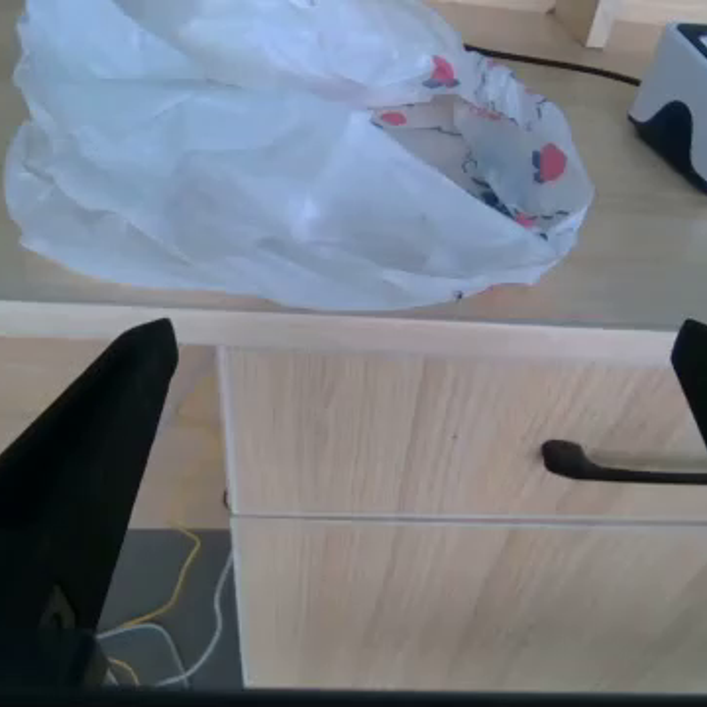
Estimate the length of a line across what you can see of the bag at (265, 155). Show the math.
Physical span ≈ 29.0 cm
Edge pixels: (8, 155), (576, 155)
Span in the image = 576 − 8 = 568 px
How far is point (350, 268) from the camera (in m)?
0.26
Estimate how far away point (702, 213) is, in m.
0.37
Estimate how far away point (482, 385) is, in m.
0.32
